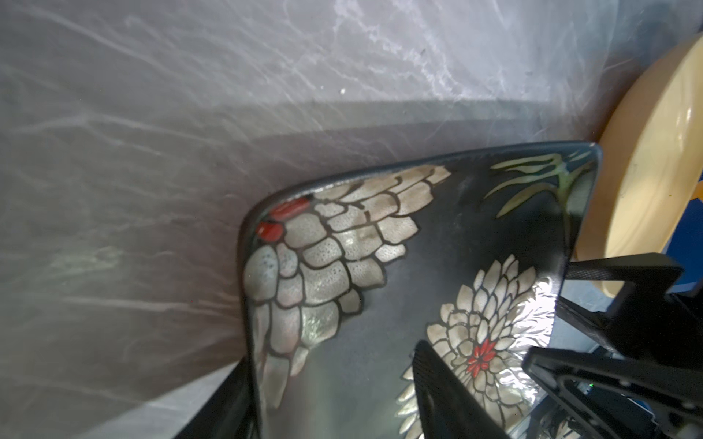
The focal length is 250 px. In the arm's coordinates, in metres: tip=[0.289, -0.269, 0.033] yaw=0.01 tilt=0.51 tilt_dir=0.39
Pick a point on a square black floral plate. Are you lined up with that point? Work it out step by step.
Square black floral plate: at (384, 258)
Spot straight below the gripper: (331, 342)
Offset right in the image ≈ 0.026 m
Offset up in the image ≈ 0.029 m
Image right, in the arm's axes = (cos(yaw), sin(yaw)) = (cos(0.01), sin(0.01)) = (1.000, 0.010)
Image up, in the arm's axes = (-sin(yaw), cos(yaw)) = (-0.010, 1.000)
Move = offset right × image right + offset up × image up = 0.026 × (1.000, 0.010) + 0.029 × (-0.010, 1.000) = (0.026, 0.029) m
Target = tip + move = (0.289, -0.269) + (0.026, 0.029) = (0.315, -0.240) m
Length of the move = √(0.026² + 0.029²) = 0.039 m
Lined up (within 0.02 m)? 0.039 ≥ 0.02, so no
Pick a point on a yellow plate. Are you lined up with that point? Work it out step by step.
Yellow plate: at (635, 159)
Spot straight below the gripper: (331, 342)
Offset right in the image ≈ 0.205 m
Offset up in the image ≈ 0.063 m
Image right, in the arm's axes = (cos(yaw), sin(yaw)) = (cos(0.01), sin(0.01)) = (1.000, 0.010)
Image up, in the arm's axes = (-sin(yaw), cos(yaw)) = (-0.010, 1.000)
Move = offset right × image right + offset up × image up = 0.205 × (1.000, 0.010) + 0.063 × (-0.010, 1.000) = (0.204, 0.065) m
Target = tip + move = (0.289, -0.269) + (0.204, 0.065) = (0.493, -0.204) m
Length of the move = √(0.204² + 0.065²) = 0.214 m
Lined up (within 0.02 m)? 0.214 ≥ 0.02, so no
